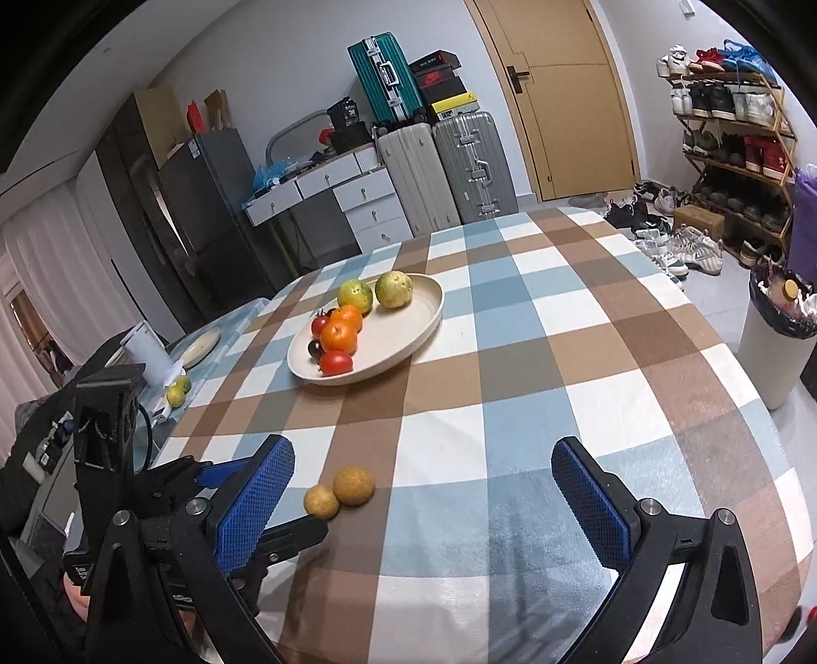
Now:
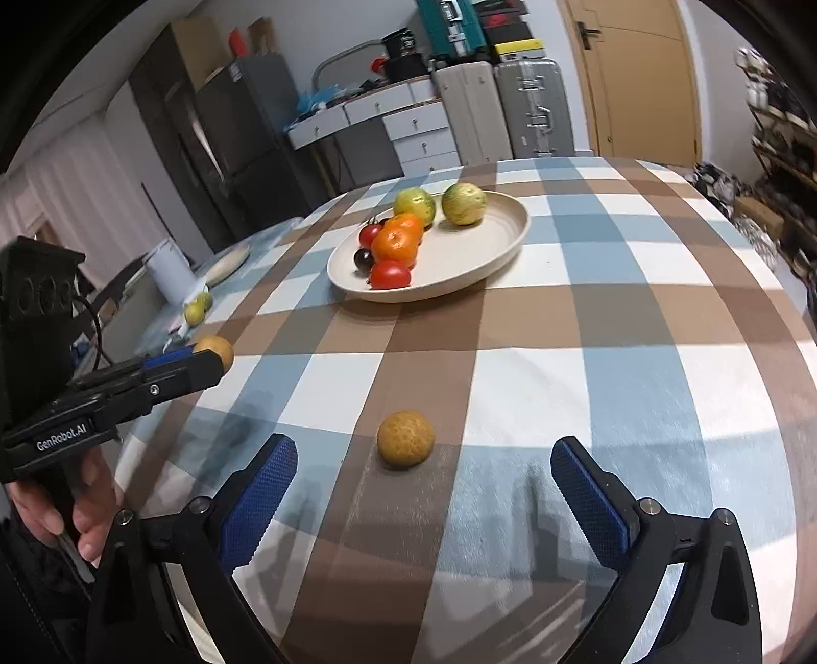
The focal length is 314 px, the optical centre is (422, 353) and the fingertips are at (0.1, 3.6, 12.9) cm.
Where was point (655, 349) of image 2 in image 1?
[546, 393]
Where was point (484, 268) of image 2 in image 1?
[407, 348]
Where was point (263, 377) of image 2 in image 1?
[245, 451]
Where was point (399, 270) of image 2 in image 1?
[342, 358]
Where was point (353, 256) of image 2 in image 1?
[307, 346]
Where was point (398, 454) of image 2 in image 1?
[348, 496]
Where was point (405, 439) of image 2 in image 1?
[353, 485]
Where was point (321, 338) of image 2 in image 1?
[289, 417]
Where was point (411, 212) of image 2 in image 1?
[351, 303]
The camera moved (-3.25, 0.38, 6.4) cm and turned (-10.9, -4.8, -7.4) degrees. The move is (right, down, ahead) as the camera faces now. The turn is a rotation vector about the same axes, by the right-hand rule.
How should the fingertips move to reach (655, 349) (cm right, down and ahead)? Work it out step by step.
Same point in image 1: (546, 393)
Lens distortion: too large to triangulate
Depth ≈ 15.4 cm
Right of the camera ≈ 14.3 cm
Down from the camera ≈ -0.3 cm
Offset = (right, down, depth) - fingertips = (14.3, -0.3, 15.4) - (0.1, 3.6, 12.9) = (14.2, -3.9, 2.5) cm
Between the fingers? no
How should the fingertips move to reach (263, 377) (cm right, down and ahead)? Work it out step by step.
Same point in image 1: (245, 451)
Lens distortion: too large to triangulate
Depth ≈ 24.6 cm
Right of the camera ≈ -13.8 cm
Down from the camera ≈ 2.1 cm
Offset = (right, down, depth) - fingertips = (-13.8, 2.1, 24.6) - (0.1, 3.6, 12.9) = (-13.9, -1.5, 11.7) cm
Between the fingers? no
